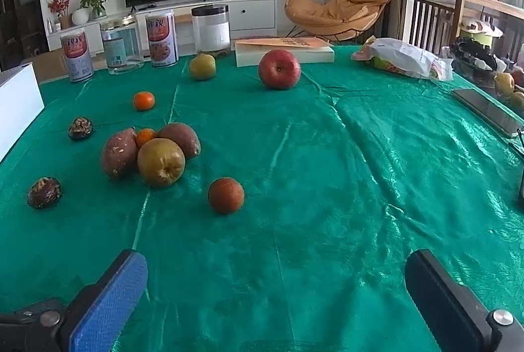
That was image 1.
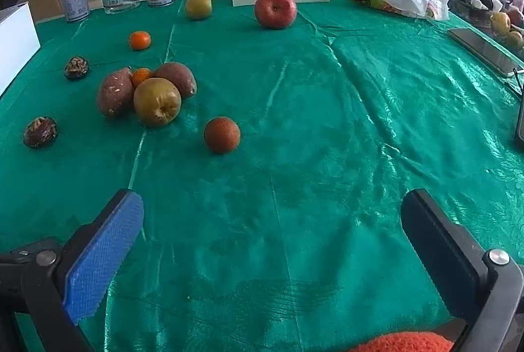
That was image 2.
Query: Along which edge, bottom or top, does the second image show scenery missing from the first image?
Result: bottom
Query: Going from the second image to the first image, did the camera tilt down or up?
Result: up
